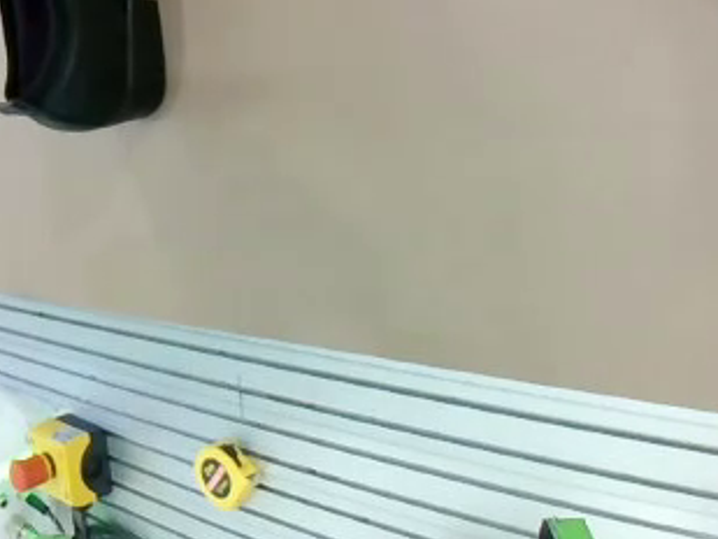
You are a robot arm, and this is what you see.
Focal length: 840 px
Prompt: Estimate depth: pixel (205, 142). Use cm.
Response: 50

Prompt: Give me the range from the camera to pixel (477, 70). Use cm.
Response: 39

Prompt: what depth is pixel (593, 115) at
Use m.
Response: 0.36

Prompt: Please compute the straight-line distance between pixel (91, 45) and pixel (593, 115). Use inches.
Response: 11

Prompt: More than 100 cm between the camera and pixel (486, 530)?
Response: Nope

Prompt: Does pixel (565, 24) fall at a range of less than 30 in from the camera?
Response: Yep

